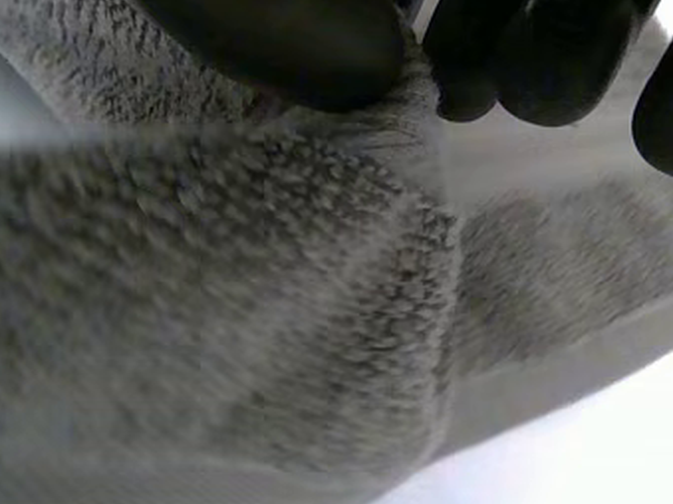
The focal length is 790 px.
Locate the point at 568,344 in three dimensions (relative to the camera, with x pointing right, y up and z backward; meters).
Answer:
(0.075, -0.030, -0.248)

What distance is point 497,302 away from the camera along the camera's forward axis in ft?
0.792

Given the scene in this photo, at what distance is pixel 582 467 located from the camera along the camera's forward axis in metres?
0.227

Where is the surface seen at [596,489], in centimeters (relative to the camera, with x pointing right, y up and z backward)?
(7.6, -6.9, -22.6)

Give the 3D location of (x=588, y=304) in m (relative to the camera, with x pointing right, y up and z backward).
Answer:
(0.085, -0.018, -0.259)

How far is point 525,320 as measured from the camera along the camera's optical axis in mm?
243

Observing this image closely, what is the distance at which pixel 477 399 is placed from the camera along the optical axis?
8.72 inches

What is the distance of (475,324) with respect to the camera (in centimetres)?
23.3

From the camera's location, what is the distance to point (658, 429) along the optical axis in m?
0.248

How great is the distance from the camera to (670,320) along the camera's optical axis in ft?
0.906

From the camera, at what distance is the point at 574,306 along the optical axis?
256 mm

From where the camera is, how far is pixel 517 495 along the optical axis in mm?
213
